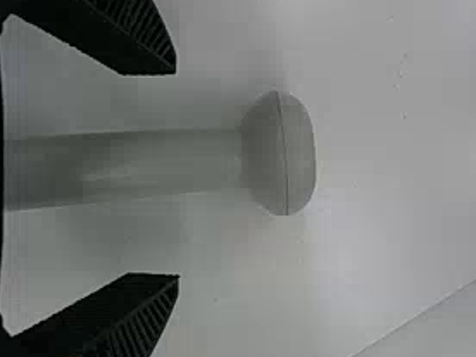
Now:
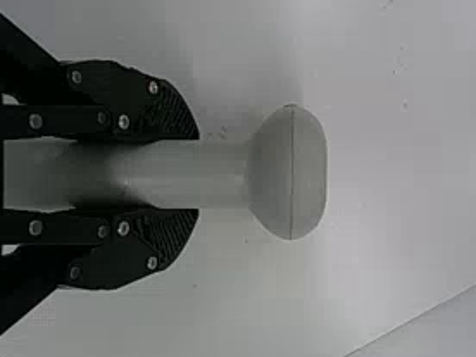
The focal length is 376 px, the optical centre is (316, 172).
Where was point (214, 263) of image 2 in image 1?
[230, 276]
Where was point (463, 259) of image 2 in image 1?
[456, 260]
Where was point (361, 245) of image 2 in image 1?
[363, 252]
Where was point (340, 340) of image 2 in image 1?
[345, 342]
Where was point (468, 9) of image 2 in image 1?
[461, 19]
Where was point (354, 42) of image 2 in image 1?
[355, 57]
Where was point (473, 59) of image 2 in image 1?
[465, 68]
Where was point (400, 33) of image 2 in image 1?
[398, 46]
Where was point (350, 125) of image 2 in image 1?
[353, 138]
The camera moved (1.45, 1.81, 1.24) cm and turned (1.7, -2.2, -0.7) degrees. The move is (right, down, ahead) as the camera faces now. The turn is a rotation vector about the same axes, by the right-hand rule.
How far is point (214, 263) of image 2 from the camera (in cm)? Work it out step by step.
Same point in image 1: (230, 276)
Lens distortion: small
Without the rotation = (230, 276) rotated by (-1.7, 2.2, 0.7) degrees = (243, 286)
Shift in x = 243 - 214 = 29 px
Pixels from centre = 243 - 316 = -73 px
Depth = (focal length * move right - pixels from centre * move ahead) / shift = (376 * 1.45 - (-73) * 1.24) / 29 = (545.2 - (-90.52)) / 29 = 635.72 / 29 = 21.9 cm
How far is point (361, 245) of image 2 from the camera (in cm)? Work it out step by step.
Same point in image 1: (363, 252)
Lens distortion: small
Without the rotation = (363, 252) rotated by (-1.7, 2.2, 0.7) degrees = (377, 265)
Shift in y = 265 - 245 = 20 px
Pixels from centre = 265 - 172 = 93 px
Depth = (focal length * move down - pixels from centre * move ahead) / shift = (376 * 1.81 - 93 * 1.24) / 20 = (680.56 - 115.32) / 20 = 565.24 / 20 = 28.3 cm
